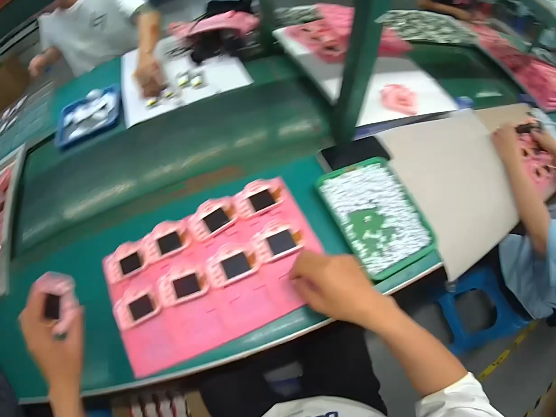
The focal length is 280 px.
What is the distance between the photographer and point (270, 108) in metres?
0.676

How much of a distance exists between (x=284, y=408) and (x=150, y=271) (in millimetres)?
376

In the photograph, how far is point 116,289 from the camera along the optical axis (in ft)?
1.357

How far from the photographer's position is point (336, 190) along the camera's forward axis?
50.5 centimetres

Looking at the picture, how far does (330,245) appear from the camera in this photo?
468mm

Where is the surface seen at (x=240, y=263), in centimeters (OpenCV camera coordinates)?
(-6.1, 8.9, 44.3)

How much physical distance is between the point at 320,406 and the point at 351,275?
1.016ft

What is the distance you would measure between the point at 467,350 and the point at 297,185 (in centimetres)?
111.9

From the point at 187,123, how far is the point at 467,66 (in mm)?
1259

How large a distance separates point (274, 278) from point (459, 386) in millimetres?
344

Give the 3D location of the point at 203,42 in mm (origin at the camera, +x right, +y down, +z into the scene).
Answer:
(-235, -555, 779)

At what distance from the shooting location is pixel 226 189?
51.8 centimetres

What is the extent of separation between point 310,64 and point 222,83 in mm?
247

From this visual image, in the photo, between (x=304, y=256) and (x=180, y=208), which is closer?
(x=304, y=256)

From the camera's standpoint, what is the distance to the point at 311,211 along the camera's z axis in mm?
499

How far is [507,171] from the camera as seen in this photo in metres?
0.554

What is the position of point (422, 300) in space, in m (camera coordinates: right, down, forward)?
(0.695, 0.417, 1.148)

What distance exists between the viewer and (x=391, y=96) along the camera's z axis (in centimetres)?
59.5

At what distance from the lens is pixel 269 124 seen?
0.665 metres
